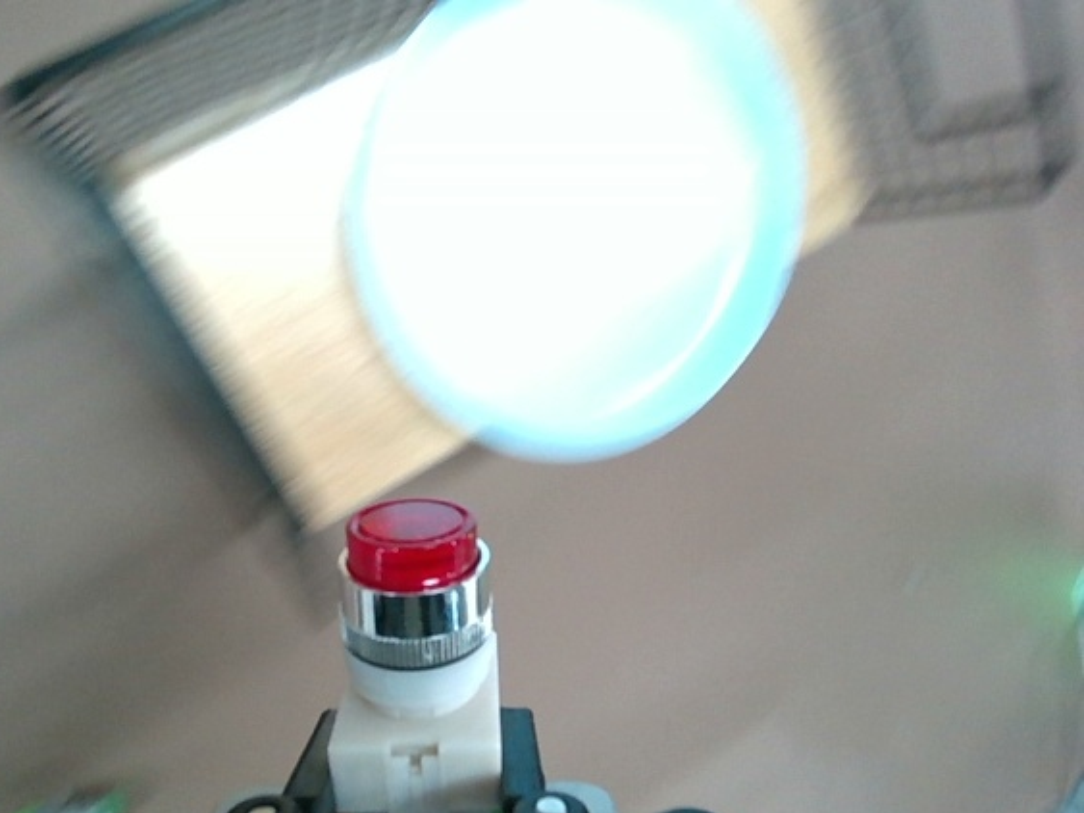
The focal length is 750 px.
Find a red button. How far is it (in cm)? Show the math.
Pixel: (414, 544)
Edges: (347, 546), (476, 546)
Size in the image = 476 - 347 = 129 px
True size ≈ 2.2 cm
Distance from the camera = focal length * true size / size in the image = 750 * 2.2 / 129 = 12.8 cm
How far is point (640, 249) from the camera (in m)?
0.309
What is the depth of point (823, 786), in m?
0.675
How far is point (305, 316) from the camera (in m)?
0.280
